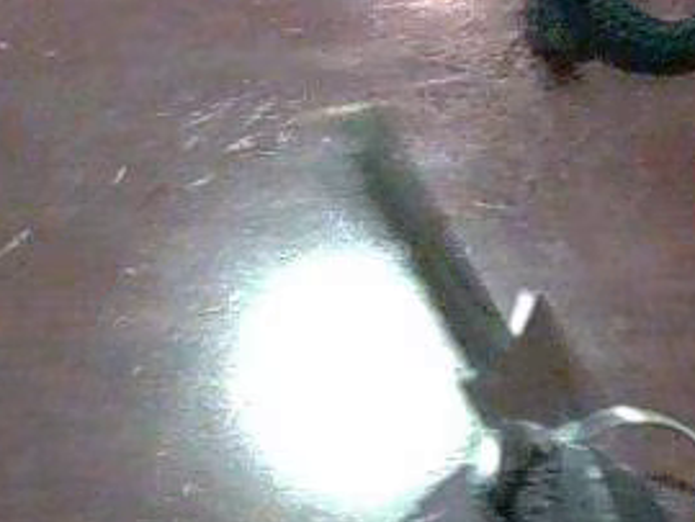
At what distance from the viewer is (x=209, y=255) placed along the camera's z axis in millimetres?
154

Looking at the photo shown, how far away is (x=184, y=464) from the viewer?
0.135m

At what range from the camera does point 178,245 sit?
0.513 ft

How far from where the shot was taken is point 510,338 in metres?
0.131

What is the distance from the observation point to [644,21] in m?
0.155

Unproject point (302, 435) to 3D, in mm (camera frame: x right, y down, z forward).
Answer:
(-6, 22, 134)

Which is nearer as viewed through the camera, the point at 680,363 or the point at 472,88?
the point at 680,363

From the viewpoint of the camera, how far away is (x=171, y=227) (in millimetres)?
159

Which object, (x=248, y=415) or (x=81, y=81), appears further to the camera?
(x=81, y=81)

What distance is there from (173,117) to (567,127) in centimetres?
6.2

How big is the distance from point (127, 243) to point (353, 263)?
36mm

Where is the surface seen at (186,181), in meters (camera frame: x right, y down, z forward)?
(-0.024, -0.012, 0.163)

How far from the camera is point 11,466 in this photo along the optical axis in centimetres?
14.0

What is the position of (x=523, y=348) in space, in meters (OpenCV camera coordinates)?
(0.022, 0.011, 0.129)

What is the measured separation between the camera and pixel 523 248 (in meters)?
0.142

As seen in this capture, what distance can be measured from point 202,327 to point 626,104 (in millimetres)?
69

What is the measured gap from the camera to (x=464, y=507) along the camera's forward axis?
90mm

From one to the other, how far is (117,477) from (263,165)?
2.06 inches

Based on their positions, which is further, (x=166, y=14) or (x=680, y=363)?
(x=166, y=14)
